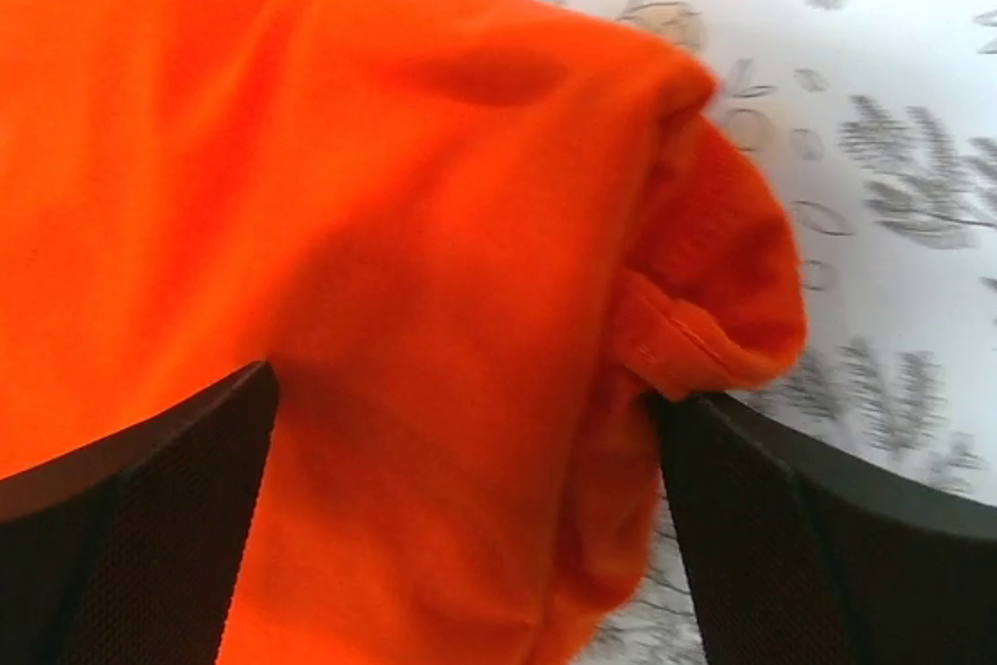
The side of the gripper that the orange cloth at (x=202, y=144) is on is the left.
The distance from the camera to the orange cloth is 15 centimetres.
